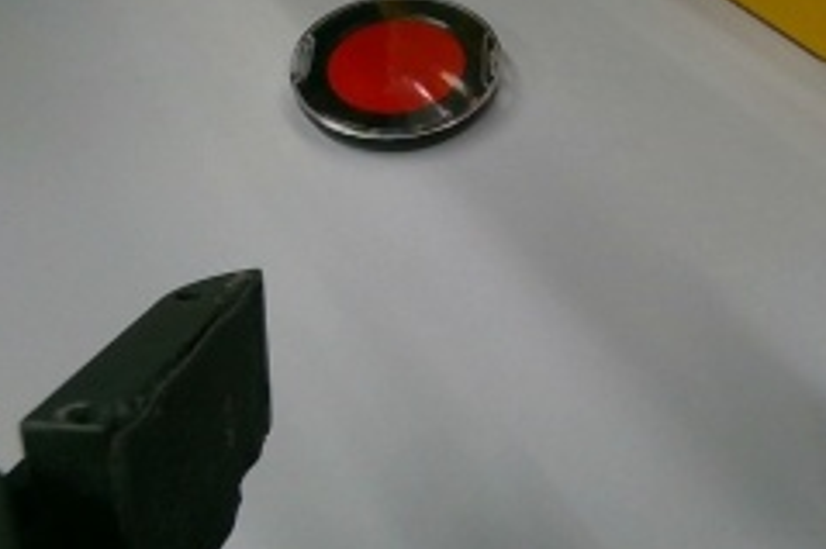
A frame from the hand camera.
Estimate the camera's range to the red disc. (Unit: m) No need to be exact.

0.22 m.

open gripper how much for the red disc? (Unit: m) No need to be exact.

Close to 0.04 m.

